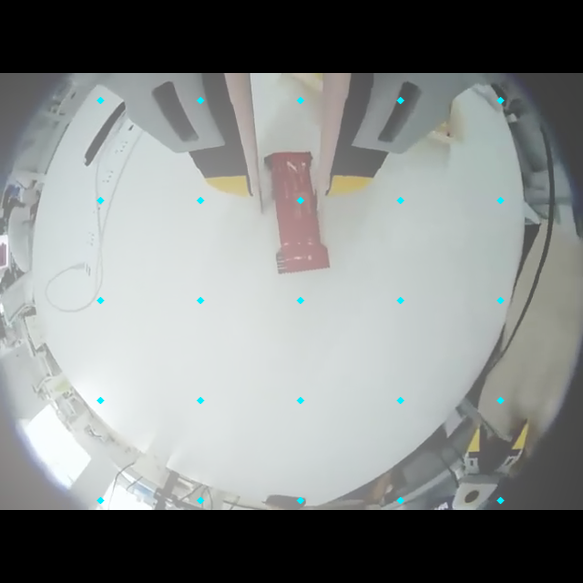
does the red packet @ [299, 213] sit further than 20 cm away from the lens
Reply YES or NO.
NO.
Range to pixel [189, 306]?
15.5 cm.
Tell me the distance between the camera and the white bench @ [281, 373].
16.3 cm.
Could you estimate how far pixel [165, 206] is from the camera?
14.0 cm.
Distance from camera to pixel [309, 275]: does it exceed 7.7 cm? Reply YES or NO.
YES.
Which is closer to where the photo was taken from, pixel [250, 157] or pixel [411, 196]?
Pixel [250, 157].
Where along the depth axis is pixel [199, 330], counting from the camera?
15.9 cm.
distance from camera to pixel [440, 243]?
13.6 cm.
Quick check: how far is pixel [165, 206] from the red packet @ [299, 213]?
12.2 cm.
